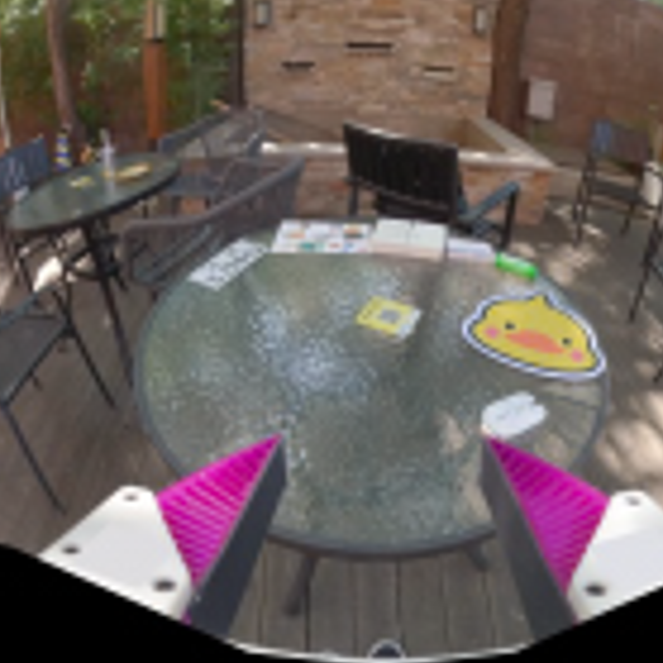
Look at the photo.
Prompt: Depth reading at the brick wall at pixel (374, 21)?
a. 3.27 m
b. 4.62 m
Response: a

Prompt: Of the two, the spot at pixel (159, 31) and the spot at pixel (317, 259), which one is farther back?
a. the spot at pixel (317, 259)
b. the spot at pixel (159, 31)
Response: b

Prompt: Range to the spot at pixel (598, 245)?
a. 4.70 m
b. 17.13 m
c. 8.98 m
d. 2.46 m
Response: d

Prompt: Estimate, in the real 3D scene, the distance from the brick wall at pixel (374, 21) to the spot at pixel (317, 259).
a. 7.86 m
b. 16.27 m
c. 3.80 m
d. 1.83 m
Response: c

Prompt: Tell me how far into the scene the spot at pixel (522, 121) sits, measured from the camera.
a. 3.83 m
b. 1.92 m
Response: a

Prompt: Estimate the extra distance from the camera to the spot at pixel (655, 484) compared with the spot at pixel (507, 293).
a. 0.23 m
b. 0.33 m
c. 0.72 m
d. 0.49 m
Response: b

